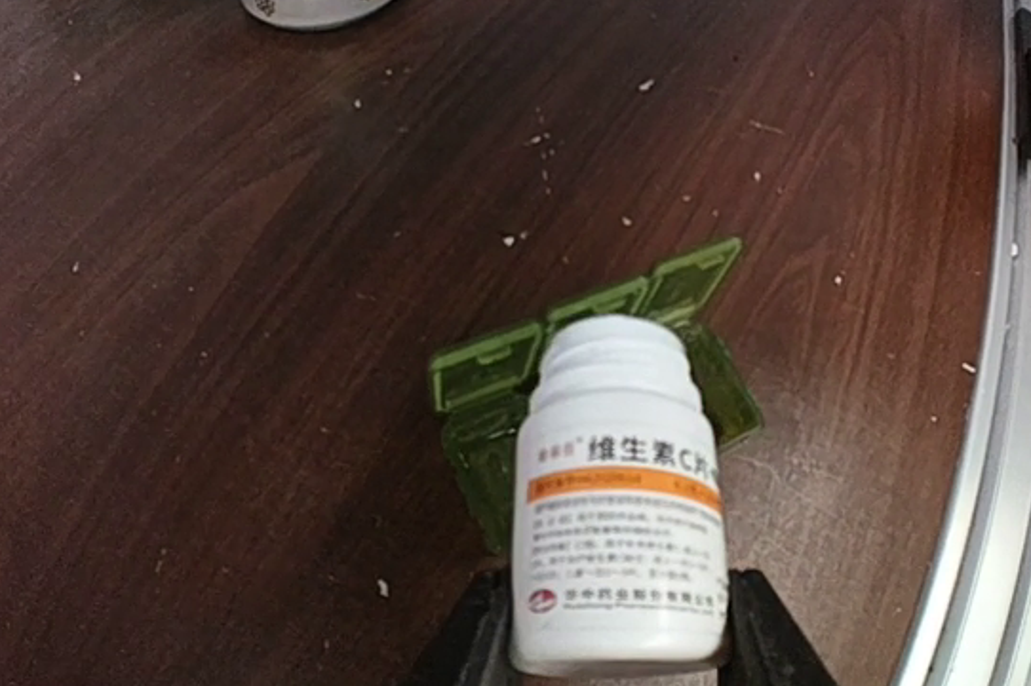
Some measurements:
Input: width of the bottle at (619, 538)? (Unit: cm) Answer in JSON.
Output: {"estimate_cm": 3.0}
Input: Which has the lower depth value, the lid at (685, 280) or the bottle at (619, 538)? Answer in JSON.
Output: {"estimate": "bottle"}
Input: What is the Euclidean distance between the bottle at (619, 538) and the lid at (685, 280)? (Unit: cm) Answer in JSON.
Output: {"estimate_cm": 9.6}
